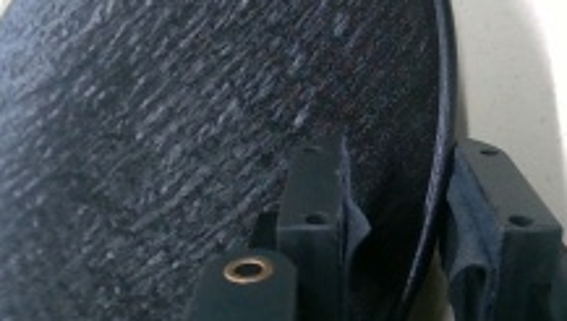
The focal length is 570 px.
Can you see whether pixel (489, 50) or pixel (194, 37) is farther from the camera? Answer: pixel (194, 37)
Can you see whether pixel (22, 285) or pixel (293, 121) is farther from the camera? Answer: pixel (22, 285)
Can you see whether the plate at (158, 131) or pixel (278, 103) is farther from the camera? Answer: the plate at (158, 131)
